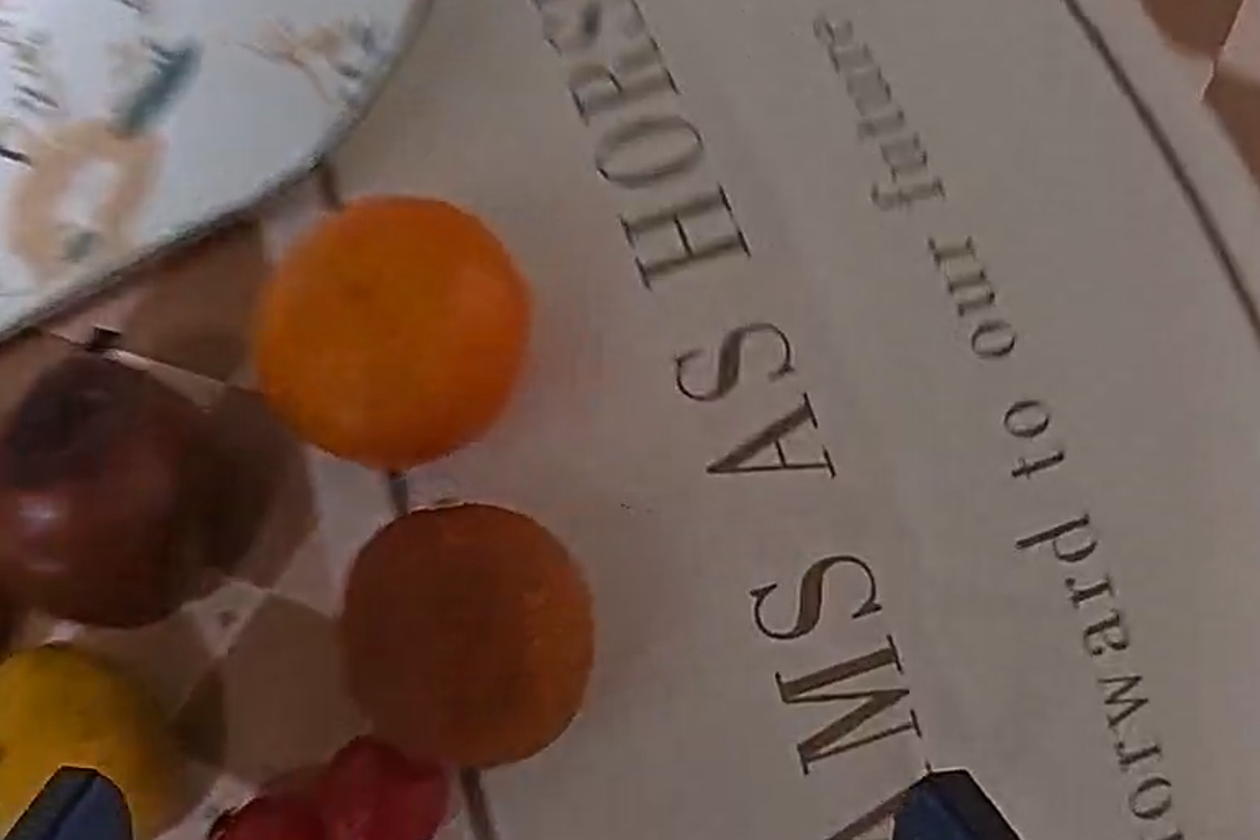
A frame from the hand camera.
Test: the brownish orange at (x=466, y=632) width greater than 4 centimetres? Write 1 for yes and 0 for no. 1
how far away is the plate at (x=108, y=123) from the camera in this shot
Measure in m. It's 0.300 metres away.
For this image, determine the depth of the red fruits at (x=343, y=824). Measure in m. Maybe 0.212 metres.
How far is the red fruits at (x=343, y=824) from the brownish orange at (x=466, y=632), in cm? Roughly 5.5 centimetres.
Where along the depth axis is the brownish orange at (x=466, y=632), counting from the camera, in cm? Somewhere near 19.7 centimetres.
